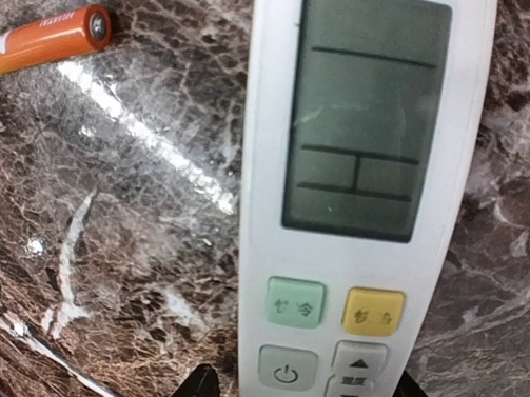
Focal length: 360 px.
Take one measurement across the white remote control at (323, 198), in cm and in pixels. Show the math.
True size ≈ 3.5 cm
Opposite edges: (243, 191), (458, 211)
Size in pixels = √((458 − 243)² + (211 − 191)²) = 216 px
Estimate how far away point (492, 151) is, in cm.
6.8
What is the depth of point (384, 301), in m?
0.062
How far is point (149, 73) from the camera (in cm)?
6.9
